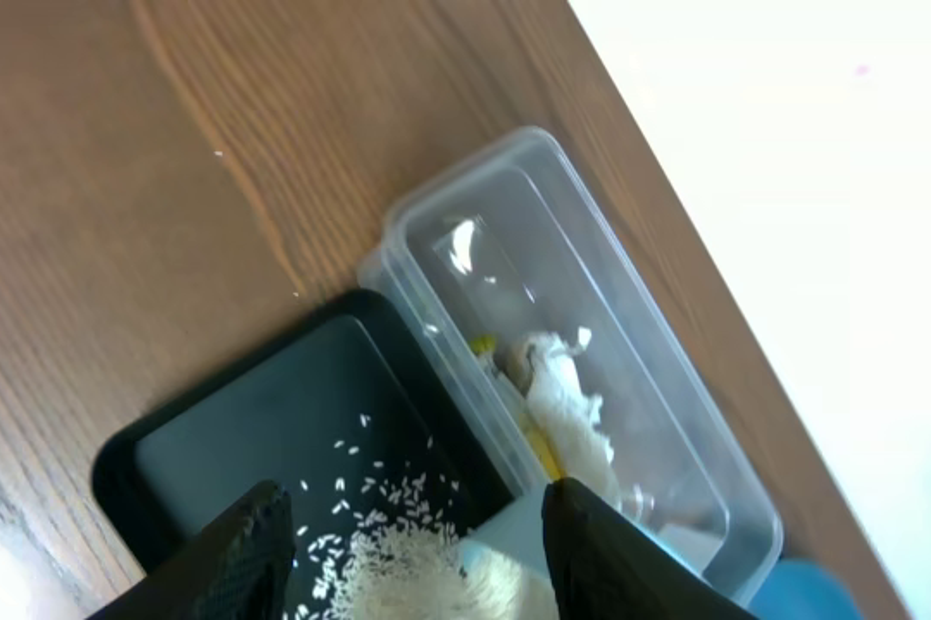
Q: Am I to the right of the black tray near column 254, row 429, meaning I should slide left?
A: Yes
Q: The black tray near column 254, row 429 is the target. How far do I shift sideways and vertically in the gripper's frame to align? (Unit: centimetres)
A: Left 9.6 cm, down 14.2 cm
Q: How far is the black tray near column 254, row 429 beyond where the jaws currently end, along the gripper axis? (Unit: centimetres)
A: 20.2 cm
